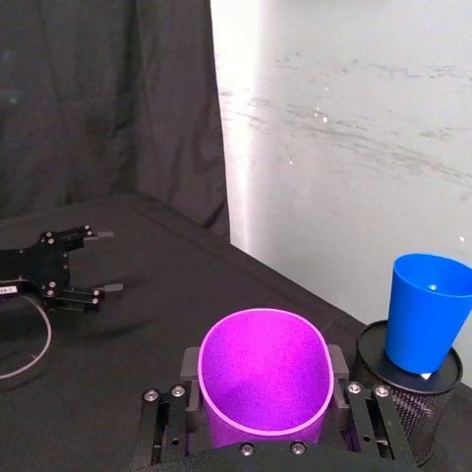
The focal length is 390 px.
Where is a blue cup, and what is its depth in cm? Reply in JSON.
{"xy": [435, 294], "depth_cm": 26.5}
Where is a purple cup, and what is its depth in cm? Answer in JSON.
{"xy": [265, 361], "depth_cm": 17.0}
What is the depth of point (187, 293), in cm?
55.9
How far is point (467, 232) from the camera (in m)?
0.633
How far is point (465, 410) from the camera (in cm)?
38.6
